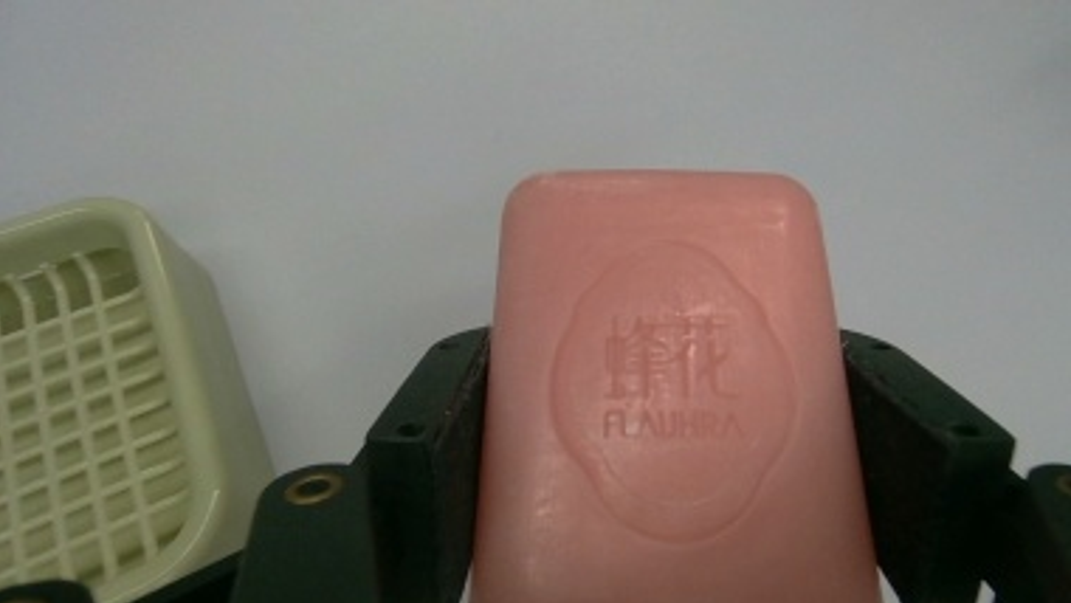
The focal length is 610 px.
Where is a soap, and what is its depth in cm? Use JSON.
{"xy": [677, 435], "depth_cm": 7.2}
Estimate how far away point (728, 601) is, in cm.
6.7
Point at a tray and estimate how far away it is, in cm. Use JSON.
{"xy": [91, 409], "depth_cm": 16.5}
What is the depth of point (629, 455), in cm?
7.2
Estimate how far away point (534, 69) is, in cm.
26.2
